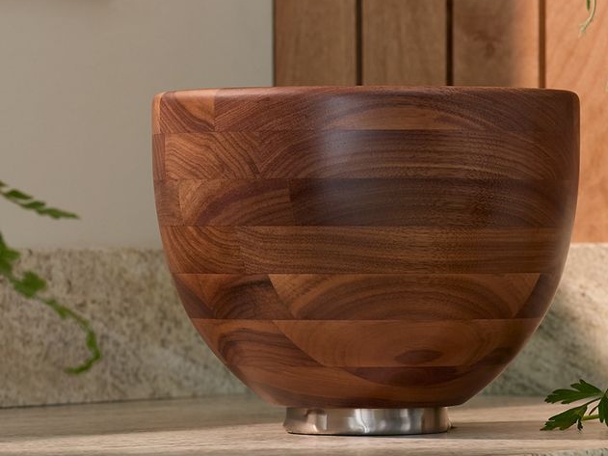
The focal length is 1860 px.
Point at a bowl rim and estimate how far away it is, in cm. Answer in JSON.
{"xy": [375, 91], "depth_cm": 99.7}
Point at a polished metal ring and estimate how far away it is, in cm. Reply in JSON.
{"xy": [366, 420], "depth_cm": 105.1}
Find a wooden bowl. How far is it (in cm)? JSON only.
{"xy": [366, 234], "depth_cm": 99.3}
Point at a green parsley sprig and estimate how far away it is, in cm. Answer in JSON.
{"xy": [607, 401], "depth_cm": 107.7}
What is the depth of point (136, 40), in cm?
152.4
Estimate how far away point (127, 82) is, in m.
1.514
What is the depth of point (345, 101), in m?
0.997
